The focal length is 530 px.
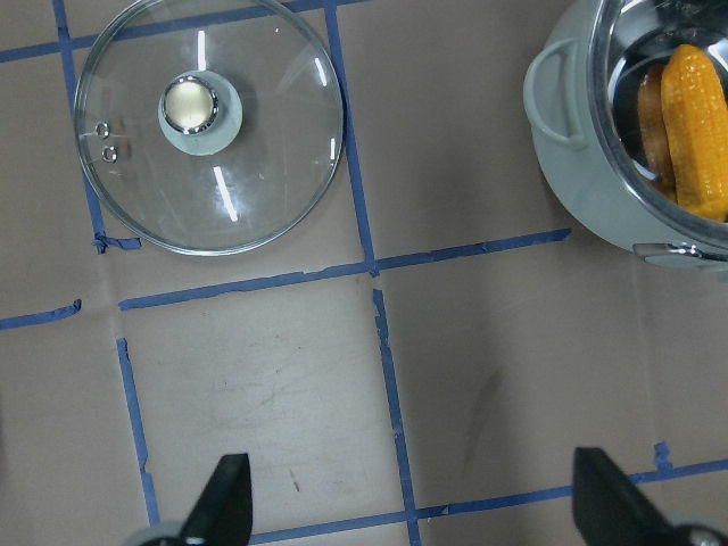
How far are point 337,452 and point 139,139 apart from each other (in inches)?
13.32

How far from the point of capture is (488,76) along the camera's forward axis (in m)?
0.47

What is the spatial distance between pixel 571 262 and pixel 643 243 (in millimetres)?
88

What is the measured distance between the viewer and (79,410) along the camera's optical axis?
0.49m

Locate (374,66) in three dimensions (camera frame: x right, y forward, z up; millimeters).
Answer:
(5, 469, 183)

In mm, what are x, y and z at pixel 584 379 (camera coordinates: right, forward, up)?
(199, 486, -99)

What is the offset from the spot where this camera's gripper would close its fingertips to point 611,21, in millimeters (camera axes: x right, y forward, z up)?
(146, 180, 222)

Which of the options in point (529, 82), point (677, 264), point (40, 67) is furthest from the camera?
point (40, 67)

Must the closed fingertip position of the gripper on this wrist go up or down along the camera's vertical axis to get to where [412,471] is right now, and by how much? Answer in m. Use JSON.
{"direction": "down", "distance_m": 0.128}

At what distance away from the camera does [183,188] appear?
476 millimetres

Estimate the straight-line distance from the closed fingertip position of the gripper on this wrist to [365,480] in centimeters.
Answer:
36.0

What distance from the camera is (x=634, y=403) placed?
487 mm

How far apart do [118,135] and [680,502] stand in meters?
0.62

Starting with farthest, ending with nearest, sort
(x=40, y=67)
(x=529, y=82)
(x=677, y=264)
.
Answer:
(x=40, y=67) > (x=677, y=264) > (x=529, y=82)

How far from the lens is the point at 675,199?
0.42 metres

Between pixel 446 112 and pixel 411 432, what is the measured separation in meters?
0.29

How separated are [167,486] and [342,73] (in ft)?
1.36

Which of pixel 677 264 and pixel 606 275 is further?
pixel 606 275

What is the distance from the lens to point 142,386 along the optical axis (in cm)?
48.8

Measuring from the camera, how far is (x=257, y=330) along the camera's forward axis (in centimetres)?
48.4

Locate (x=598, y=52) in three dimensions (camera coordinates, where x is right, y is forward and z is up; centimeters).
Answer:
(14.9, 33.9, 14.2)

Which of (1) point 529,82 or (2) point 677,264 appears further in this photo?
(2) point 677,264

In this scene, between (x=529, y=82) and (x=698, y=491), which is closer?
(x=529, y=82)

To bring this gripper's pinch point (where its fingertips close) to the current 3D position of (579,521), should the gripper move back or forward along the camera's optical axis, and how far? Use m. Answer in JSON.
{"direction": "back", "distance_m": 0.019}

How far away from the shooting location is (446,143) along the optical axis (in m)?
0.47

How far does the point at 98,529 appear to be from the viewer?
0.50 meters

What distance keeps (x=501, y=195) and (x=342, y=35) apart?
200mm
